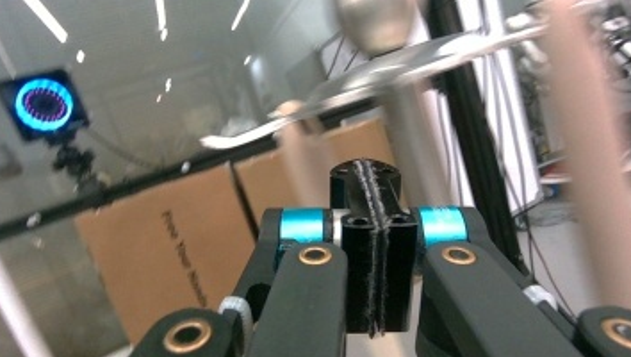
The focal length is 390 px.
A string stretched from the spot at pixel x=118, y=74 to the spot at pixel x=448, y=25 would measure 78 in.
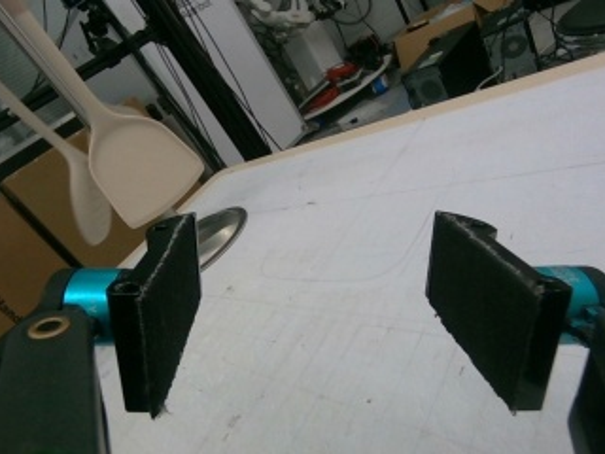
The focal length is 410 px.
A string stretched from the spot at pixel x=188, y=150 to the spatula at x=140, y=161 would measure 2 in.
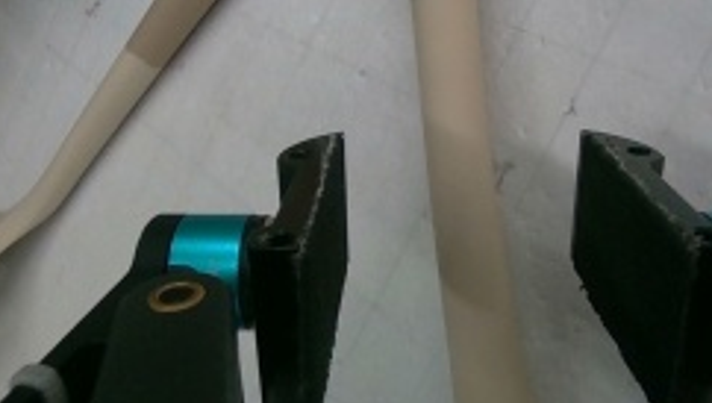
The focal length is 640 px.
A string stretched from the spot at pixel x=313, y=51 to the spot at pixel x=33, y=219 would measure 5 in.
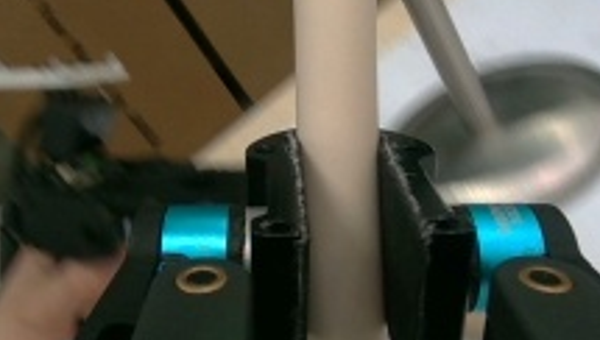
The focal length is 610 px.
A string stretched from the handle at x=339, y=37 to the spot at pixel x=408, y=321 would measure 2 in.
